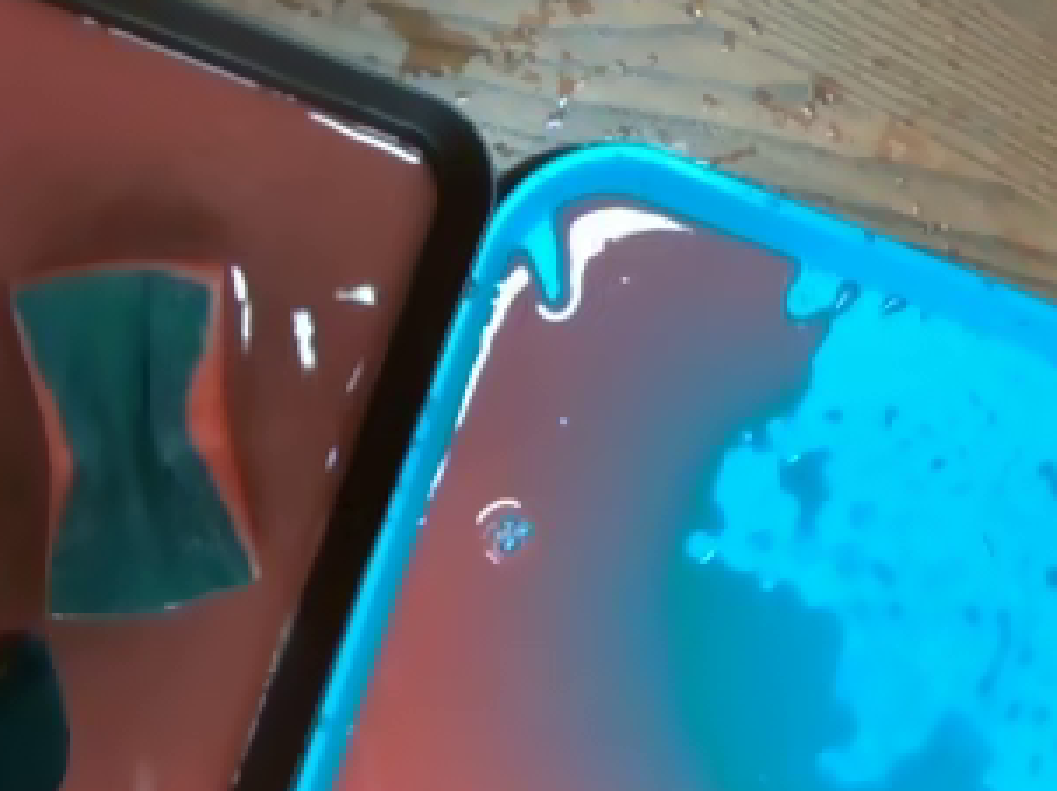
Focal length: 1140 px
Actual length of the green-and-orange sponge, please.
=> Around 90 millimeters
Tell me the distance from the viewpoint to the green-and-orange sponge.
=> Around 294 millimeters
